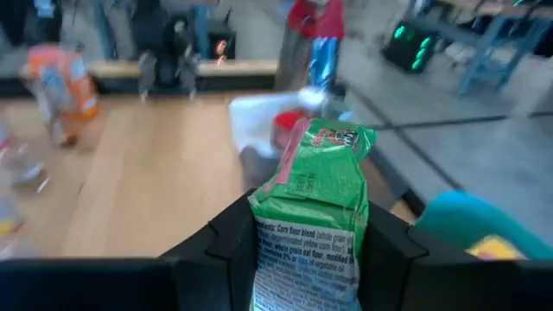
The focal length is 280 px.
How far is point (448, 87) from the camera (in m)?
3.105
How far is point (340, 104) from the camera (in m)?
0.453
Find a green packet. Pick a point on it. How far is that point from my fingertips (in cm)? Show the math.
Where the fingertips would meet: pixel (302, 201), depth ≈ 10.9 cm
Green packet: pixel (309, 204), depth ≈ 8.4 cm
Ahead = object depth − fingertip depth = 8.4 − 10.9 = -2.5 cm
Right of the fingertips ≈ 0.0 cm
Down from the fingertips ≈ -0.3 cm
Straight-line distance = √(ahead² + right² + down²) = √((-2.5)² + 0.0² + (-0.3)²) = 2.5 cm
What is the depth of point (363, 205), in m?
0.081
